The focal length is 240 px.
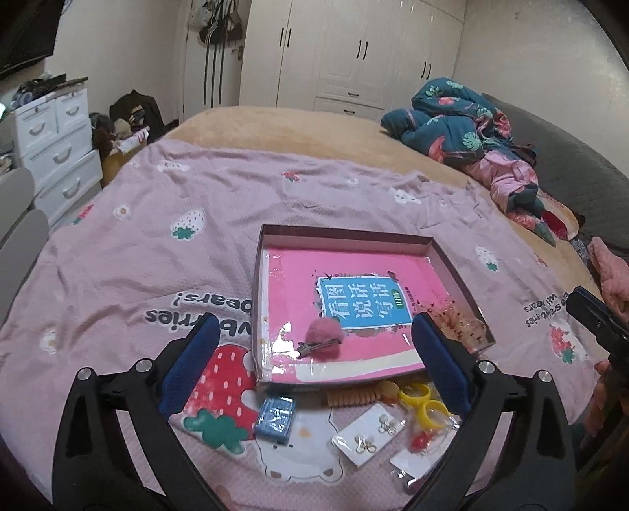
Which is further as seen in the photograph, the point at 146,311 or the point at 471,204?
the point at 471,204

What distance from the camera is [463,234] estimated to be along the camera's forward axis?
0.487 m

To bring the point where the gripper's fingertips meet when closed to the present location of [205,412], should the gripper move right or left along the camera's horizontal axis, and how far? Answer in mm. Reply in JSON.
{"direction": "left", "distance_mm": 100}

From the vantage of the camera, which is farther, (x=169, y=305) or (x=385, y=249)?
(x=385, y=249)

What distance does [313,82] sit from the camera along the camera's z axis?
207.7 centimetres

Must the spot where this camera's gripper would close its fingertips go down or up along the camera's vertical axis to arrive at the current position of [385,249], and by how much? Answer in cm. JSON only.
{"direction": "up", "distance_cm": 3.6}

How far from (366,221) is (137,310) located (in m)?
0.399

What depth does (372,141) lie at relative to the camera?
41.77 inches

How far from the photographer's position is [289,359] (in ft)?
0.777

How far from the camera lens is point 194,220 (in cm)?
36.1

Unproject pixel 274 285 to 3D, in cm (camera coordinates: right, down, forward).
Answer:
(-5.1, 4.5, 31.2)

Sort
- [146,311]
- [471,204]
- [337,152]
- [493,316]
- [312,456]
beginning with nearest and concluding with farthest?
[312,456] → [146,311] → [493,316] → [471,204] → [337,152]

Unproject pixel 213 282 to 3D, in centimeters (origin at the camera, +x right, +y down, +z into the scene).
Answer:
(-12.6, 3.9, 28.5)

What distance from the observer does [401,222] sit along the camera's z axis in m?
0.469

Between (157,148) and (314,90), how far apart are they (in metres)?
2.167

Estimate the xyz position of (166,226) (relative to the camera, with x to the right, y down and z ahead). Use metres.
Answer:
(-0.239, -0.039, 0.339)

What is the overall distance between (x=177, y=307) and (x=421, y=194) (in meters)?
0.620

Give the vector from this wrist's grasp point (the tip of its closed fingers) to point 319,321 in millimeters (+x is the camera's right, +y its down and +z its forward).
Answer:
(6, 39, 115)

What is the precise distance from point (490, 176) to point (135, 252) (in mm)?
1282

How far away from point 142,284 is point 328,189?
408mm

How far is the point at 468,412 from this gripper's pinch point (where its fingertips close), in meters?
0.094

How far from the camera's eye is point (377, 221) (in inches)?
17.76

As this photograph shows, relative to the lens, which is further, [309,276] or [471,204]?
[471,204]

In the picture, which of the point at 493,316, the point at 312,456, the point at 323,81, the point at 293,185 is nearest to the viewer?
the point at 312,456

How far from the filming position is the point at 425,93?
1.113 meters

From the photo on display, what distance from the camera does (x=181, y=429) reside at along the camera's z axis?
0.147 m

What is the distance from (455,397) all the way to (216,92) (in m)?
3.417
